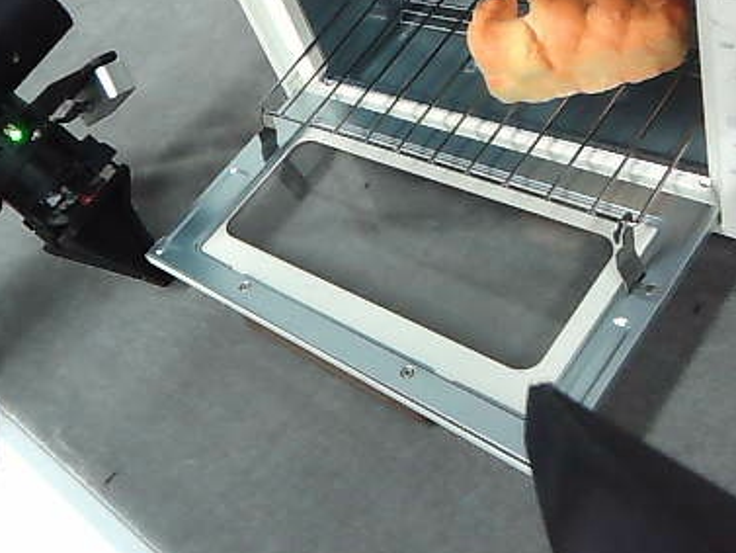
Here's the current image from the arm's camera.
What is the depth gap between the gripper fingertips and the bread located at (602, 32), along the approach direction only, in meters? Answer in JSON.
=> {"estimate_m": 0.323}
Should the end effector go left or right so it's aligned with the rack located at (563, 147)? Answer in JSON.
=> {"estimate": "right"}
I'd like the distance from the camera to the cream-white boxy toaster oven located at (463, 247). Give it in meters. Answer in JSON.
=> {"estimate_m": 0.529}
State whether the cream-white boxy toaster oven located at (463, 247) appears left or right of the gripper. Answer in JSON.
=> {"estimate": "right"}
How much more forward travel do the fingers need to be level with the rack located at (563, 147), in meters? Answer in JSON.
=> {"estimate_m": 0.359}
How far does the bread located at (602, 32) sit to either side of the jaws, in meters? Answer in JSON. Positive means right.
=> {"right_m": 0.167}
